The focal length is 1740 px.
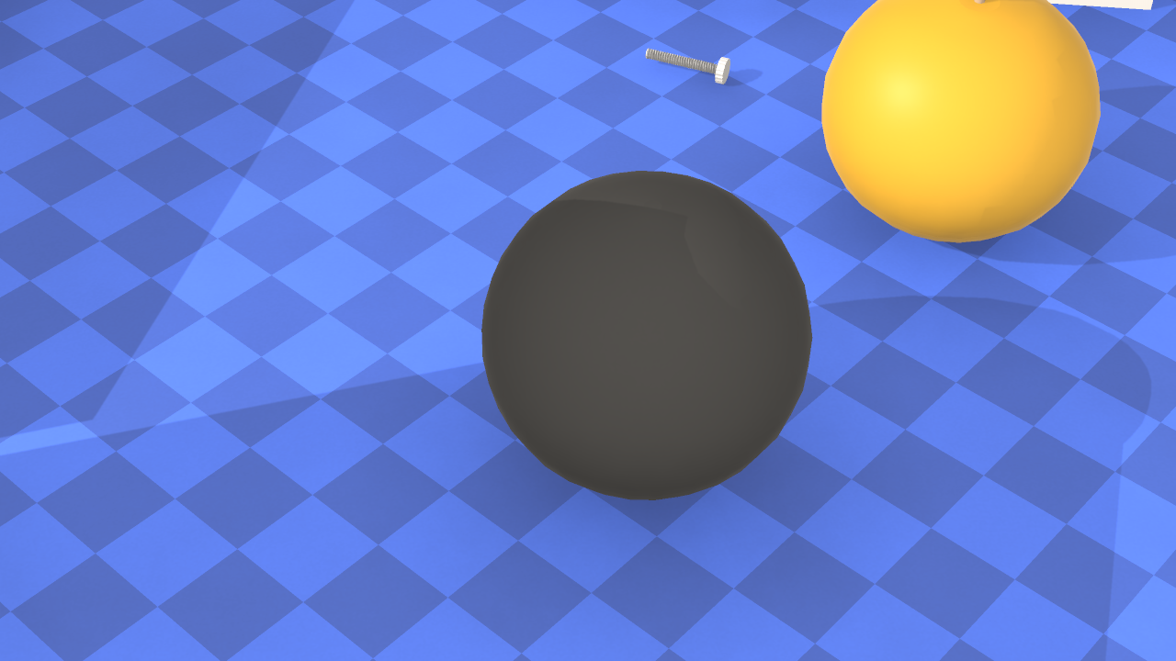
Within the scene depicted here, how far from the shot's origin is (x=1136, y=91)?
1.574ft

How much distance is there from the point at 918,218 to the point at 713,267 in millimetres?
99

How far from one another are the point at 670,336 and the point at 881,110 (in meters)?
0.105

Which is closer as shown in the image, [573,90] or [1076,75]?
[1076,75]

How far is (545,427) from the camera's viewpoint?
334 mm

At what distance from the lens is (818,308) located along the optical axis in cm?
41.1

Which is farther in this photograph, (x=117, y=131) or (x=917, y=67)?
(x=117, y=131)

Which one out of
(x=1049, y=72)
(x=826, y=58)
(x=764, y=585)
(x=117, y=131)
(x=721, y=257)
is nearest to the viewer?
(x=721, y=257)

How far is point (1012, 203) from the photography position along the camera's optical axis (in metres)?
0.400

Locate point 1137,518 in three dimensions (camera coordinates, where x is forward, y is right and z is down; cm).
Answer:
(36.4, 11.5, 3.9)

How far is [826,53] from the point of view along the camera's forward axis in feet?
1.611

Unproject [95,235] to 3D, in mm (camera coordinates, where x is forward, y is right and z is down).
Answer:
(427, -121, -23)

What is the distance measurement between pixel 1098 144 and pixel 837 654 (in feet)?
0.617

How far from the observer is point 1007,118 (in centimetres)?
38.9

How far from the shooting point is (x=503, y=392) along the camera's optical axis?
341mm

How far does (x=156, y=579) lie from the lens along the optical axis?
34.8 cm
